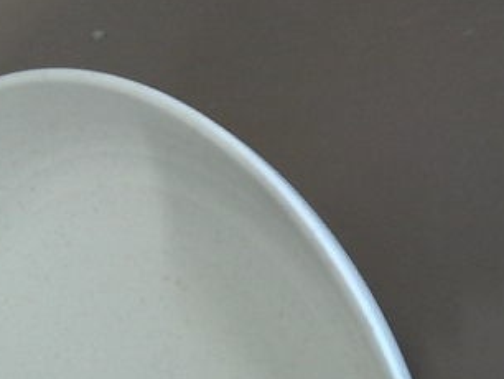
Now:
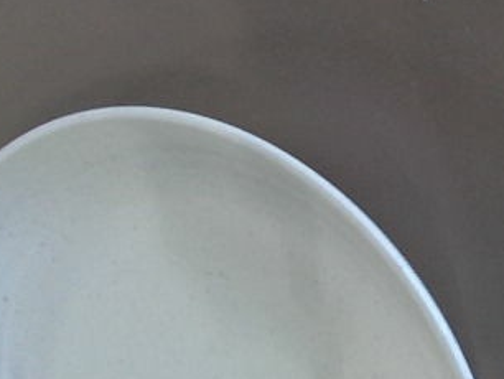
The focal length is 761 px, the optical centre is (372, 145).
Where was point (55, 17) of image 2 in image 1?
out of view
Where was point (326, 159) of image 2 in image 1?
out of view
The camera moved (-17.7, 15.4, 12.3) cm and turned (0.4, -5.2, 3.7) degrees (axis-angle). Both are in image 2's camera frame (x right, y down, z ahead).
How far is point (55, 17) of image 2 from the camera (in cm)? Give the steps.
In image 1: out of view, so can't triangulate
Depth ≈ 23.6 cm
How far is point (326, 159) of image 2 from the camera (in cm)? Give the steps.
In image 1: out of view, so can't triangulate
Depth ≈ 20.4 cm
